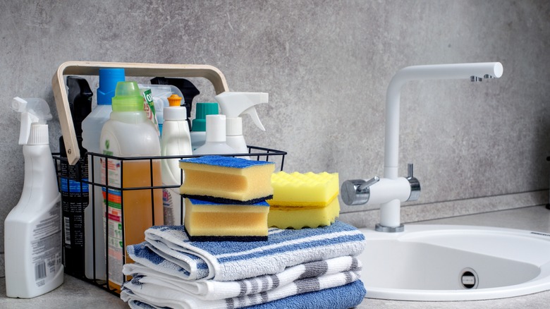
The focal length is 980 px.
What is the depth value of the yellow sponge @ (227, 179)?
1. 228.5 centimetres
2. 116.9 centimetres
2

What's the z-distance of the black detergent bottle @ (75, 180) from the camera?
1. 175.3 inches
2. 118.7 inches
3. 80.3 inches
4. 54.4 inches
4

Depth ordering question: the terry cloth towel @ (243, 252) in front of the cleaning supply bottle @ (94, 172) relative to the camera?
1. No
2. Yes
2

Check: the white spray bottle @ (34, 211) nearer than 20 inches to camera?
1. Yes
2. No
2

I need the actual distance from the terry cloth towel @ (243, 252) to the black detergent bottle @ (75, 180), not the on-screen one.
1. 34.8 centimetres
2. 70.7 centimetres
1

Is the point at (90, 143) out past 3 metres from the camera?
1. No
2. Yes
1

